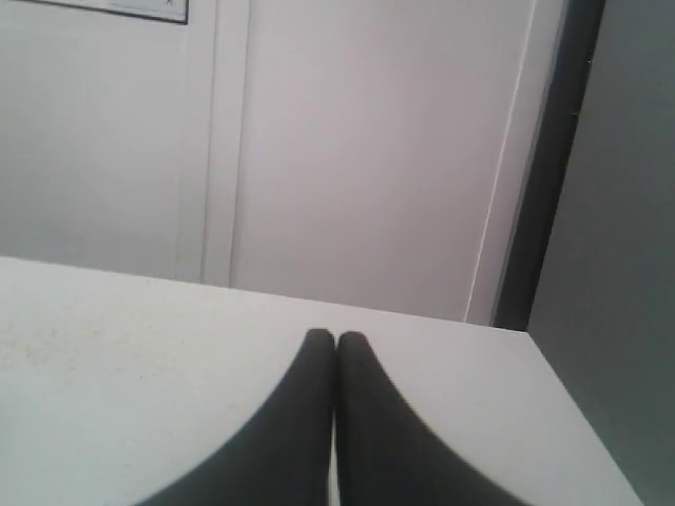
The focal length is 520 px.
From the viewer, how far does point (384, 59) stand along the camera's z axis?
39.52 inches

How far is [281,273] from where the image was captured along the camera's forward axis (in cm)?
112.3

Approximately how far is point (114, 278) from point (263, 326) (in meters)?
0.254

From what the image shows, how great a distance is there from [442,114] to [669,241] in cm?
55.4

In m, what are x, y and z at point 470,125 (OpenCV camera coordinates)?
(0.265, -0.205, 1.025)

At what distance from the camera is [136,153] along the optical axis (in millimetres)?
1082

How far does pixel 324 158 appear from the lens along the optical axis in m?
1.056

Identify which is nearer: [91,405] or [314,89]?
[91,405]

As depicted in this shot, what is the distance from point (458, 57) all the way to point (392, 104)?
150 mm

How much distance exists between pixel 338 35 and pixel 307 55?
6.9 cm

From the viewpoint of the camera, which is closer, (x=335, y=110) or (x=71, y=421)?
(x=71, y=421)

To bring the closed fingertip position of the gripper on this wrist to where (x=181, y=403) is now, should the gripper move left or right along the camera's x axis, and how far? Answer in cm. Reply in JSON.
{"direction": "left", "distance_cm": 14.7}

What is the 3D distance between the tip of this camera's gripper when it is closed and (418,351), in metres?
0.547

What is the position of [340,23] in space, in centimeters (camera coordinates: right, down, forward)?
(0.7, -39.3, 99.5)

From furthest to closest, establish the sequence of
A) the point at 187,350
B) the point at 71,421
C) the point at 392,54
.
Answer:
the point at 392,54 → the point at 187,350 → the point at 71,421

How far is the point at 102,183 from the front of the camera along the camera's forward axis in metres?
1.104

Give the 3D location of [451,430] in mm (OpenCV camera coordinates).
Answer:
(111, 192, 502)

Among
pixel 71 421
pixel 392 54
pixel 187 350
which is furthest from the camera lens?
pixel 392 54

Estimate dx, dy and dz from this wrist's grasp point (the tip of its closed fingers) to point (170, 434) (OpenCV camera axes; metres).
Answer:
(-0.145, 0.143, 0.332)

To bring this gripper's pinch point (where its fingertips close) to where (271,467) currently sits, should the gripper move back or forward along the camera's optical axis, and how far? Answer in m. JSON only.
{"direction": "back", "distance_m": 0.057}

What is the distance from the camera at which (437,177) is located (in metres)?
1.052

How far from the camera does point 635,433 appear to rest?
1.702 ft

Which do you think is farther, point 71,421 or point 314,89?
point 314,89

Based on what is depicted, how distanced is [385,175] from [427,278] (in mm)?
239

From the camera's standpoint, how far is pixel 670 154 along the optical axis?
57.5 cm

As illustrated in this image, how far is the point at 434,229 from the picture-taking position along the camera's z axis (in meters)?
1.077

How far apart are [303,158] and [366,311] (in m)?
0.428
